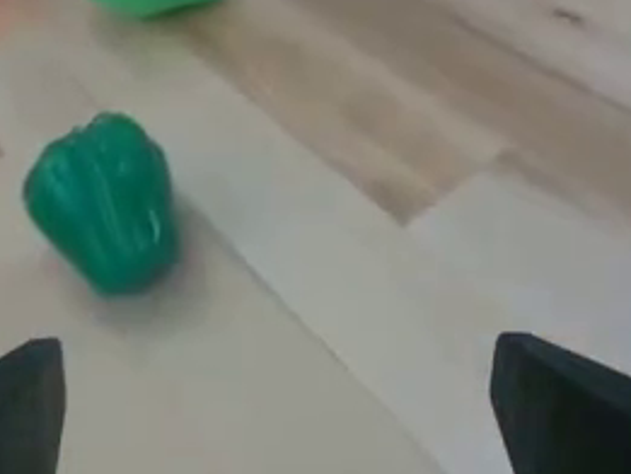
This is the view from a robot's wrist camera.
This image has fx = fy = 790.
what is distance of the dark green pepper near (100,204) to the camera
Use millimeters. 233 millimeters.
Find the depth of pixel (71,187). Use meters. 0.23 meters.
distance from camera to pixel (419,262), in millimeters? 242 millimeters.
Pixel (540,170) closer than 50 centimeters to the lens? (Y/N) Y.
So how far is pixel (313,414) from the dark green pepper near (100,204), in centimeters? 9 centimeters.
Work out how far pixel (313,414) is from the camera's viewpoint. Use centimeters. 22 centimeters.
